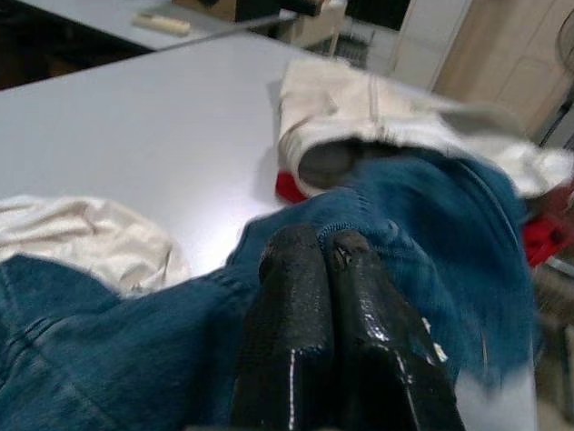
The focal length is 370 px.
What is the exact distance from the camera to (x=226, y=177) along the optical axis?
446mm

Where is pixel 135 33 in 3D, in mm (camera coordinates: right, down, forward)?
(-334, -401, 793)

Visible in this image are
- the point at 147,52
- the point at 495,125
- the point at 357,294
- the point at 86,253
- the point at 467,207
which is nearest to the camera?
the point at 357,294

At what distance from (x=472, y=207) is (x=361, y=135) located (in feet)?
0.738

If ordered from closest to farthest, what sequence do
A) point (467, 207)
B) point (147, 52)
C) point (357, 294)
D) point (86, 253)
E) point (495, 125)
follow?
point (357, 294)
point (467, 207)
point (86, 253)
point (495, 125)
point (147, 52)

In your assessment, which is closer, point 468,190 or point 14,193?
point 468,190

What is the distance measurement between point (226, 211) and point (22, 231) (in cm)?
18.4

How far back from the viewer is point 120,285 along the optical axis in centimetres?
28.3

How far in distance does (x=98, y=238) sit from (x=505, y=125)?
19.87 inches

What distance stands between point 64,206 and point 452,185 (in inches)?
12.48

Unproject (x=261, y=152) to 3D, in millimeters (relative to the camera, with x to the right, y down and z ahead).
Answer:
(-37, -88, 507)

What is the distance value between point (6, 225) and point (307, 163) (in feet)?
1.003

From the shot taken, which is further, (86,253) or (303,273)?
(86,253)

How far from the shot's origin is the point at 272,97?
0.664 m

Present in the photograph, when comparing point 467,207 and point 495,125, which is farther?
point 495,125

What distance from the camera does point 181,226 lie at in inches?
14.43

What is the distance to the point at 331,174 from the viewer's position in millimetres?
458

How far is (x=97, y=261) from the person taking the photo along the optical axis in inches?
11.55

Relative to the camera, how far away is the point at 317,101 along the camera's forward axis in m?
0.542

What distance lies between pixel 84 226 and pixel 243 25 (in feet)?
2.831

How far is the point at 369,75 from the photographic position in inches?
23.24

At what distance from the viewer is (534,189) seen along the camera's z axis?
0.395m

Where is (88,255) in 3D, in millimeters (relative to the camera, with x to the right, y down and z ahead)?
(-162, 33, 296)
